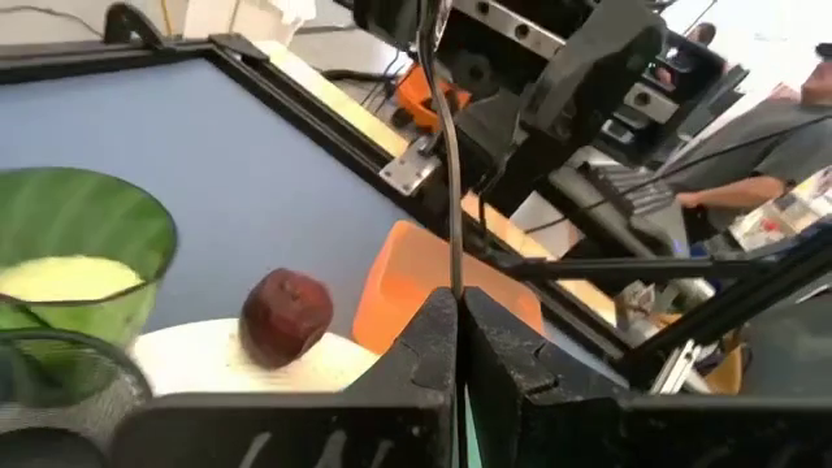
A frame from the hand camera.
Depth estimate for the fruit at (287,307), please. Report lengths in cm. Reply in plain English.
The z-distance from the camera to the fruit at (287,307) is 28.1 centimetres.

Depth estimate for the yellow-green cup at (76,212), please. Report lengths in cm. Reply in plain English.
The z-distance from the camera to the yellow-green cup at (76,212) is 21.4 centimetres.

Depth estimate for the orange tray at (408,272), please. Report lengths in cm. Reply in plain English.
The z-distance from the camera to the orange tray at (408,272) is 45.4 centimetres.

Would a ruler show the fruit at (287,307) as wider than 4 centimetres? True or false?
true

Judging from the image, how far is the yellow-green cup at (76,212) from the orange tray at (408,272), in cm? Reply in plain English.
As the crow flies, the yellow-green cup at (76,212) to the orange tray at (408,272) is 29.6 centimetres.

